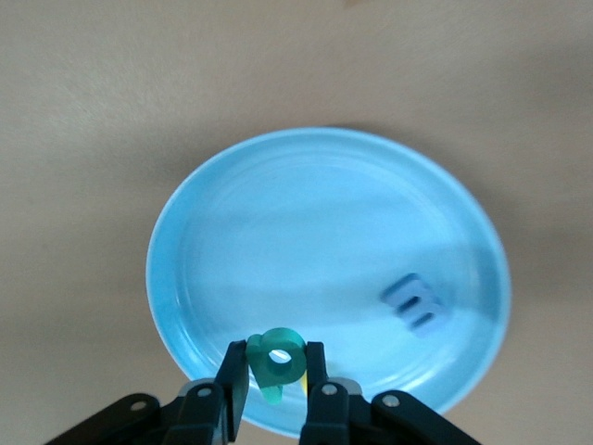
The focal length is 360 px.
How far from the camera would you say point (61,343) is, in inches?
10.6 inches
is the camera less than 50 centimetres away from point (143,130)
yes
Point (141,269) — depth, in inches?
9.2 inches
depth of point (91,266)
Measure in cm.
24.0 centimetres
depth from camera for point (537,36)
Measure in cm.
16.0 centimetres
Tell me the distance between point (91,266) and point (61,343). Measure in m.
0.079 metres
